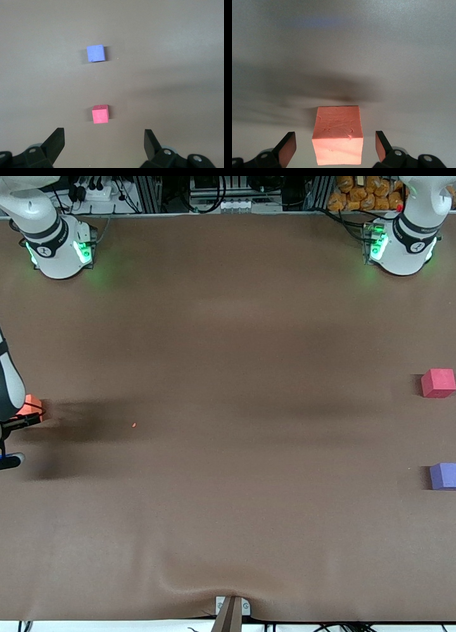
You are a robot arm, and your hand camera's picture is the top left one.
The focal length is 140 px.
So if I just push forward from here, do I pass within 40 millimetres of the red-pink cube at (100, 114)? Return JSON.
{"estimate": false}
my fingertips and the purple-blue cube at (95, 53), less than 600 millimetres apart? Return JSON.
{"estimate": true}
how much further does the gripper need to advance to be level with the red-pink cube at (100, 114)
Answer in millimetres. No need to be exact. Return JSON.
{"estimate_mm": 383}
